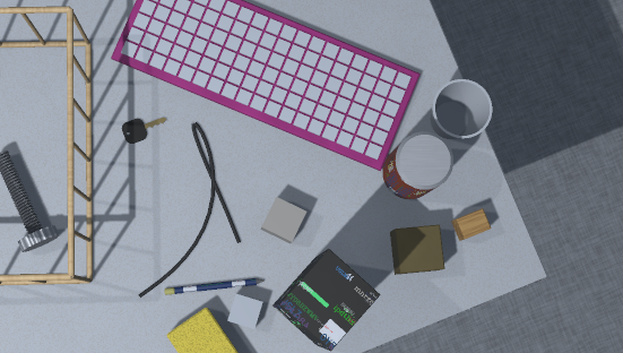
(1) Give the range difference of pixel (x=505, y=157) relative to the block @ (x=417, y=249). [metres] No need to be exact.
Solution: 0.9
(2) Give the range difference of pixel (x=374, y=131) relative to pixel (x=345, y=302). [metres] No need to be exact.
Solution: 0.2
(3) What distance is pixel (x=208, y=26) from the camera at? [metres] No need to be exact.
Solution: 1.4
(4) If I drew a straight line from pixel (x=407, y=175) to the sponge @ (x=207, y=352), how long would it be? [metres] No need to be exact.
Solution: 0.3
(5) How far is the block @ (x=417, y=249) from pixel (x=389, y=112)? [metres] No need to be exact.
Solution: 0.2
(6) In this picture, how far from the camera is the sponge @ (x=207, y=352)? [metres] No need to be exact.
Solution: 1.3
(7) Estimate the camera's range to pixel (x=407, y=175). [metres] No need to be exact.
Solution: 1.3
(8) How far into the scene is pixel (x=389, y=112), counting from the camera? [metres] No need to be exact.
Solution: 1.4
